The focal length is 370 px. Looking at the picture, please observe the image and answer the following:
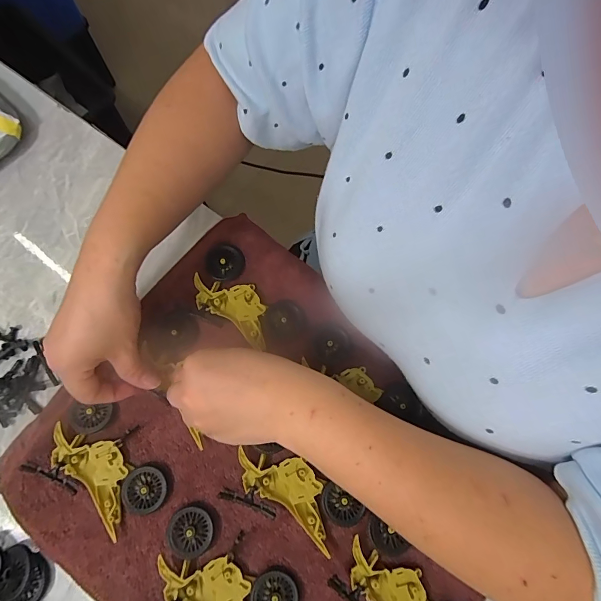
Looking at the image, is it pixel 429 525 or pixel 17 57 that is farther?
pixel 17 57

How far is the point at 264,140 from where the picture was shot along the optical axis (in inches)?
13.17

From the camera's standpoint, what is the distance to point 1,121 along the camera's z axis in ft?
1.32

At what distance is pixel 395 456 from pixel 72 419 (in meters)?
0.28

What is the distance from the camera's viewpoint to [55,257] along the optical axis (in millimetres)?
391

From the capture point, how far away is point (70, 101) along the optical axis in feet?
3.69

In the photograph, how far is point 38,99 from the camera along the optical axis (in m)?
0.45

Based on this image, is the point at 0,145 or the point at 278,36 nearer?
the point at 278,36

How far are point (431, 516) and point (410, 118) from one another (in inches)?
9.11

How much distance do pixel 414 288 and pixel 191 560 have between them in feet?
0.91

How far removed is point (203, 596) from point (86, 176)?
0.42 metres

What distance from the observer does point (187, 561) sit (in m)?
0.30

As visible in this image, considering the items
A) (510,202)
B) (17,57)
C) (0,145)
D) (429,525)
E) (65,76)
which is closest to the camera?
(510,202)

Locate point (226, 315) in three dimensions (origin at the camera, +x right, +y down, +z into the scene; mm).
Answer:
(-71, 14, 353)

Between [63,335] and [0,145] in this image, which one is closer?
[63,335]

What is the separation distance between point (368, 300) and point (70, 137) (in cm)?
39.9

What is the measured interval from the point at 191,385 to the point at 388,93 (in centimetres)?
22.8

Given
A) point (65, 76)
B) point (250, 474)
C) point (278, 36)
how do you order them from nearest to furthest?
point (278, 36)
point (250, 474)
point (65, 76)

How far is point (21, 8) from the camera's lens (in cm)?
102.8

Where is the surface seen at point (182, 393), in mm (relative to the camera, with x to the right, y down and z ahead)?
(-85, 67, 265)

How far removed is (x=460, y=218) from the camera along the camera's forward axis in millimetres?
206

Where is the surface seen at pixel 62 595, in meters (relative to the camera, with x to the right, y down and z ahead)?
(-0.196, 0.243, 0.304)

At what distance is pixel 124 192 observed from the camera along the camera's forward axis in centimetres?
28.0
